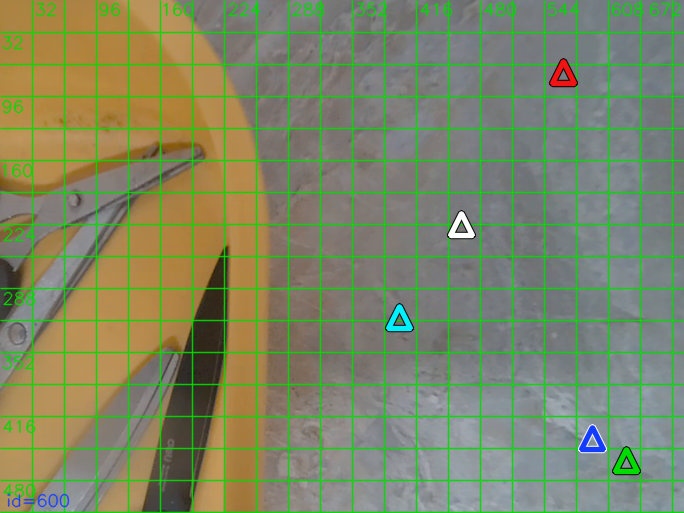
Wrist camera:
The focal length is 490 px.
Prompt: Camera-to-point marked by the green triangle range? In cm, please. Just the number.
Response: 14.1

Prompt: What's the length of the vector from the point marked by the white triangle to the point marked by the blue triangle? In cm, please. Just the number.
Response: 6.2

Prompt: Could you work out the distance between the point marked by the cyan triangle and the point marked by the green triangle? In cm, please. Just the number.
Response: 6.6

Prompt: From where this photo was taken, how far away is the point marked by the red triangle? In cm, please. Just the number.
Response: 14.4

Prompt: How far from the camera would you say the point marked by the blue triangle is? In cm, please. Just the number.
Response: 14.1

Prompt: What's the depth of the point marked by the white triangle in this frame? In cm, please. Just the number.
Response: 14.3

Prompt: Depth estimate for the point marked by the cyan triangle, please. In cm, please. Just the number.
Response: 14.2

